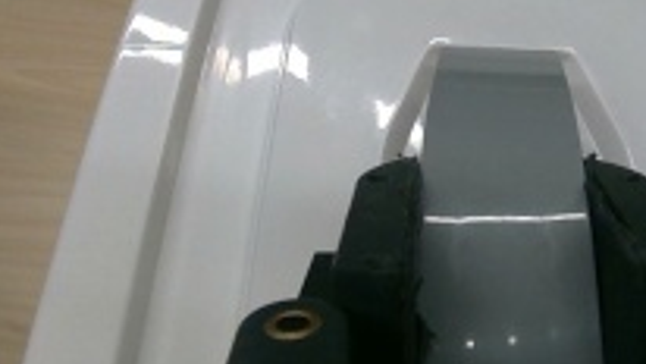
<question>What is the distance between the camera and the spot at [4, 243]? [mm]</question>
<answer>331</answer>
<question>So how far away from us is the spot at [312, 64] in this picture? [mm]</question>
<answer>158</answer>
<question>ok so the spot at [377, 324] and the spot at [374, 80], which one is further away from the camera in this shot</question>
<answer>spot at [374, 80]</answer>
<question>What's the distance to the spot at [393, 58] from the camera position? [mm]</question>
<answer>155</answer>
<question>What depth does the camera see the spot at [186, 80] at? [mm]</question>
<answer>153</answer>
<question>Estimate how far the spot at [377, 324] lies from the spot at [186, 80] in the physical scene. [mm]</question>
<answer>93</answer>
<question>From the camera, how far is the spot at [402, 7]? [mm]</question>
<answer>163</answer>
